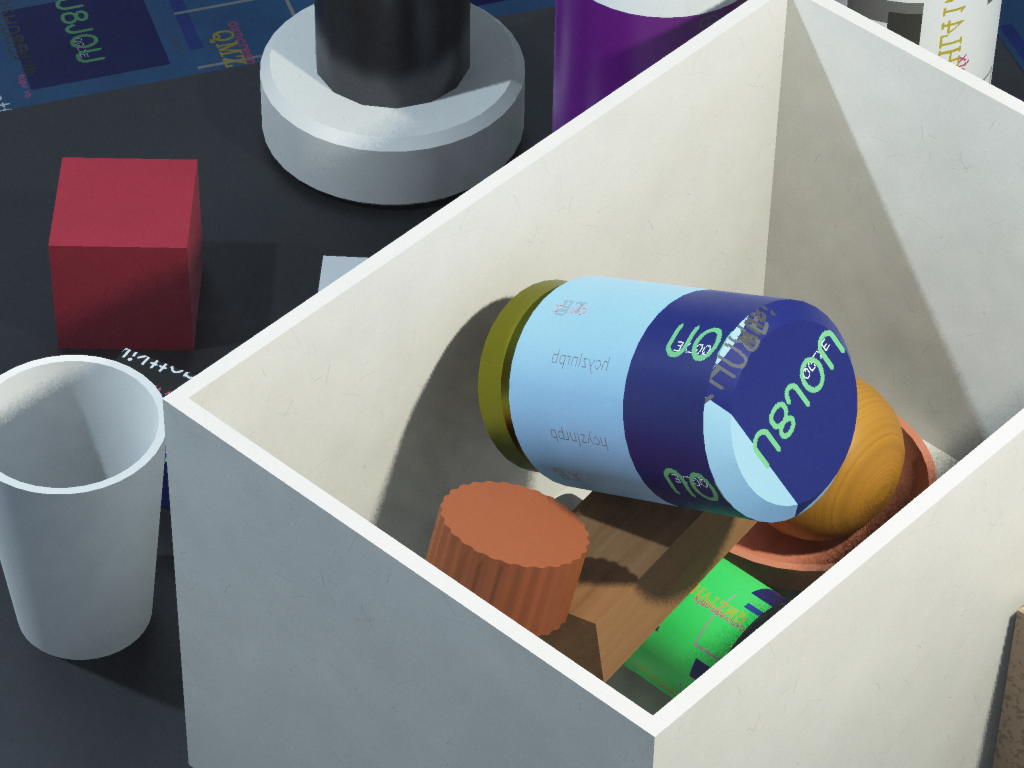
| pixel [1, 559] range from camera | 1.2 metres. |
| the cap at pixel [511, 550] depth value | 1.1 metres. |
| lens-to-cup at pixel [86, 532] distance | 1.2 metres. |
